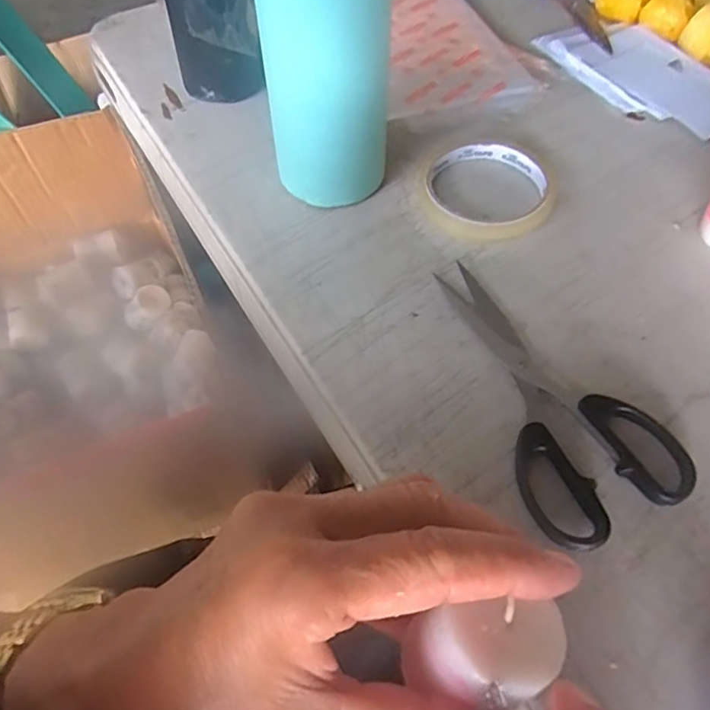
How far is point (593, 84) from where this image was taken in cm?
45.4

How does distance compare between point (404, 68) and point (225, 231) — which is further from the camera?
point (404, 68)

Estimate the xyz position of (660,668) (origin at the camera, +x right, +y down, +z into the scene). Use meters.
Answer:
(0.125, 0.128, 0.238)

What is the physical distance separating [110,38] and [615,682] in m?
0.587

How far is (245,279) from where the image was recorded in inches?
14.26

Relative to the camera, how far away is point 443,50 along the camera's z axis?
0.457 metres

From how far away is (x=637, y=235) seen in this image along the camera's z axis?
37.0 centimetres

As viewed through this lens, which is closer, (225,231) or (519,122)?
(225,231)

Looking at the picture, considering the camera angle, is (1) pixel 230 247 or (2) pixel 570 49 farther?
(2) pixel 570 49

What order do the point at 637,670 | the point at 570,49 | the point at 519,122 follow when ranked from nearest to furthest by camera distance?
the point at 637,670 < the point at 519,122 < the point at 570,49

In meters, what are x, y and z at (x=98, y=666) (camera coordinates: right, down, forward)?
(-0.075, 0.092, 0.171)

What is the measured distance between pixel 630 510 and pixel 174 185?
35.4 cm

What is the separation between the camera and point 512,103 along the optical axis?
1.433 feet

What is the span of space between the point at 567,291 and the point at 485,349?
67mm

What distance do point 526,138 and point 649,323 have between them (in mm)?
173

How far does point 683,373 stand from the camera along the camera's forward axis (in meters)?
0.311

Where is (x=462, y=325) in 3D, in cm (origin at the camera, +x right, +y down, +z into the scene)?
(6.1, -1.7, 33.2)

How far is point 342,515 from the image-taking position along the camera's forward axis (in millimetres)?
160

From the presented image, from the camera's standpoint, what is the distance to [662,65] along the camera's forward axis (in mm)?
453

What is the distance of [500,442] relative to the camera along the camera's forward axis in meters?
0.291

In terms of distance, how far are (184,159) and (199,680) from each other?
1.183 feet

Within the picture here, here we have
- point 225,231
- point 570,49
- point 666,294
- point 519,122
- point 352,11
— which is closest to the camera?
point 352,11

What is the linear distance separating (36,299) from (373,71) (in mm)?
421
